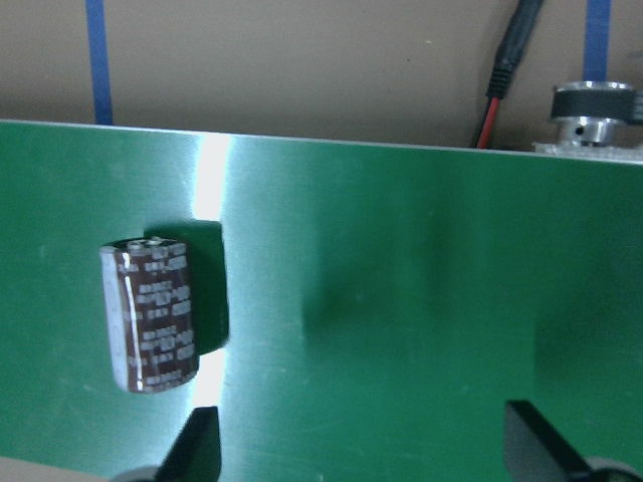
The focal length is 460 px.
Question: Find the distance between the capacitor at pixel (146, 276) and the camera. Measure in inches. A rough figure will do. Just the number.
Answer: 7

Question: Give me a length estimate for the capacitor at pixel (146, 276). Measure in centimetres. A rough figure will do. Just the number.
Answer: 6

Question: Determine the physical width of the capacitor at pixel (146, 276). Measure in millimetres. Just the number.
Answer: 31

